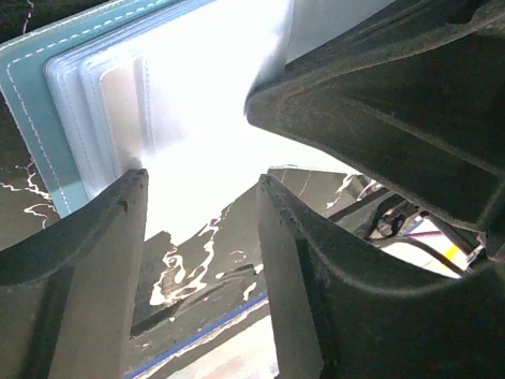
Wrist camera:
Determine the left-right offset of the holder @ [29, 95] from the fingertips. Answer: 4.3 centimeters to the left
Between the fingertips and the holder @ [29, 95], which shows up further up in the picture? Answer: the holder @ [29, 95]
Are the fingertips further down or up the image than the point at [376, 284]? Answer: up
